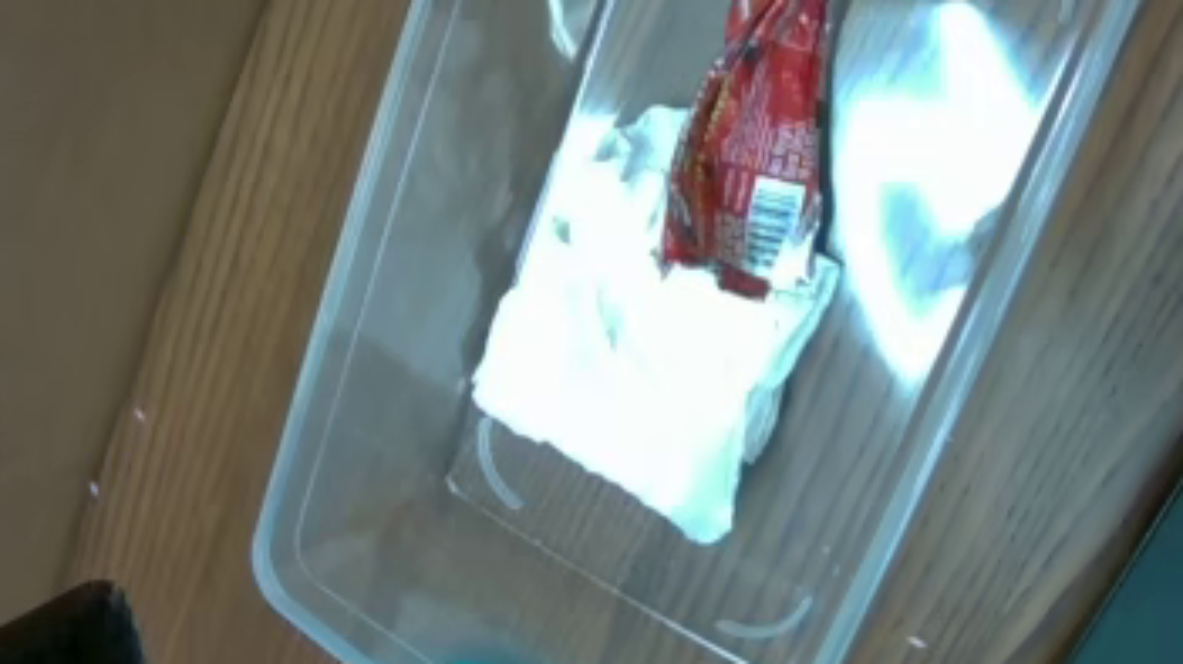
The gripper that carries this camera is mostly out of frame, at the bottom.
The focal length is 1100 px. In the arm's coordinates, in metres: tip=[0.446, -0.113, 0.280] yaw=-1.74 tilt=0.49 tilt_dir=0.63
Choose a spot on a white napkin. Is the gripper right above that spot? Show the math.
White napkin: at (638, 362)
Spot straight below the gripper: (981, 277)
Error right in the picture ≈ -0.120 m
Error up in the picture ≈ -0.037 m
Picture right, in the arm's axes = (cos(yaw), sin(yaw)) = (cos(-1.74), sin(-1.74)) = (-0.168, -0.986)
Picture up, in the arm's axes = (-sin(yaw), cos(yaw)) = (0.986, -0.168)
Move = error right × picture right + error up × picture up = -0.120 × (-0.168, -0.986) + (-0.037) × (0.986, -0.168) = (-0.016, 0.125) m
Target = tip + move = (0.446, -0.113) + (-0.016, 0.125) = (0.430, 0.012) m
Distance to move = √((-0.016)² + 0.125²) = 0.126 m
Lined up (within 0.02 m)? 0.126 ≥ 0.02, so no
